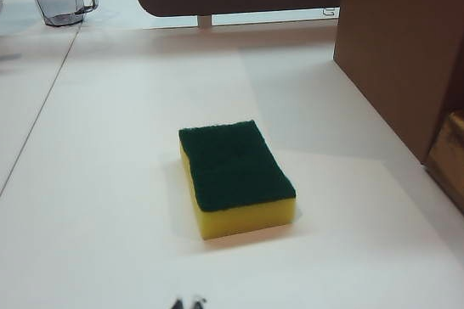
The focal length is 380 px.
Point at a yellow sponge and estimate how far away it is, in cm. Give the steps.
Position in the image: (236, 178)
Endpoints: (190, 185), (280, 167)
Size in pixels = √((280 − 190)² + (185 − 167)²) = 92 px
Physical size ≈ 6.9 cm
Depth = focal length × physical size ÷ size in pixels = 380 × 6.9 ÷ 92 = 28.5 cm
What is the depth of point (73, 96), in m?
0.44
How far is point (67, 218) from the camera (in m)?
0.29
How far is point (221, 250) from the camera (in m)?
0.26
